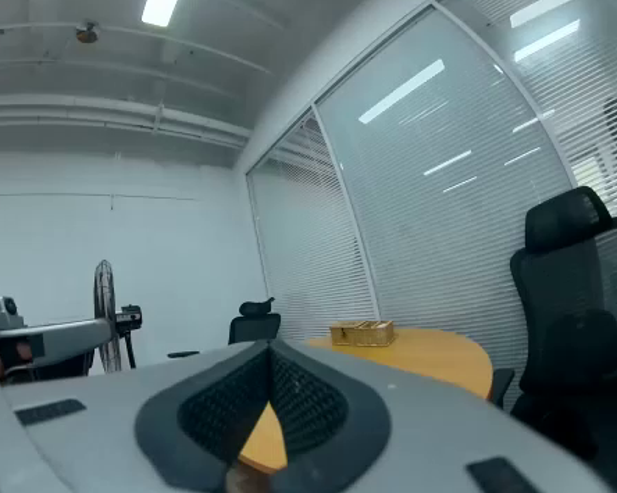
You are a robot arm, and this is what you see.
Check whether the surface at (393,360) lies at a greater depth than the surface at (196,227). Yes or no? No.
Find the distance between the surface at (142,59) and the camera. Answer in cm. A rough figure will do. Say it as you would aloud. One hundred thirty-one centimetres.
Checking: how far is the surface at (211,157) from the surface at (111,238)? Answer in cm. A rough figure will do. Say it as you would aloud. One hundred forty-eight centimetres.
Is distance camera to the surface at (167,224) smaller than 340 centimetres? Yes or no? Yes.
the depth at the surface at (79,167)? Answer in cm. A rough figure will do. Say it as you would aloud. One hundred twenty-four centimetres.
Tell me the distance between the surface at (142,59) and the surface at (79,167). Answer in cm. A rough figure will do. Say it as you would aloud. One hundred thirty-eight centimetres.
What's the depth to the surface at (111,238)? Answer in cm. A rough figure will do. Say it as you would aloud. One hundred thirty-seven centimetres.
